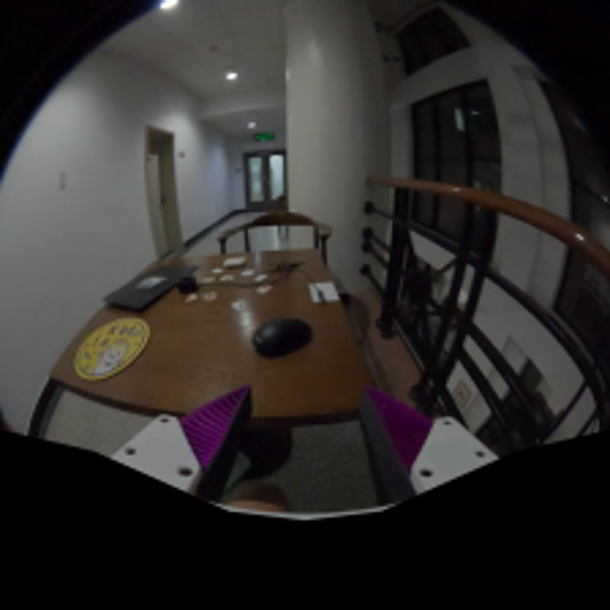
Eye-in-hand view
what depth is point (219, 374) at
Use cm. Tell me briefly.
=> Estimated at 34.8 cm.
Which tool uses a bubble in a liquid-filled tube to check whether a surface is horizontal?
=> A spirit level
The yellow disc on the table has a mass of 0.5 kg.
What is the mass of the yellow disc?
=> 0.5 kg
How far into the scene is point (279, 181), counting from the camera? Use cm. Tell me briefly.
=> 641.4 cm or so.
I'm checking: point (347, 420) further than 20 cm from the camera? (yes/no)
=> yes
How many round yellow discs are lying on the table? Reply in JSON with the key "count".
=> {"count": 1}
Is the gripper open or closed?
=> Open
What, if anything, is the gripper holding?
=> Nothing
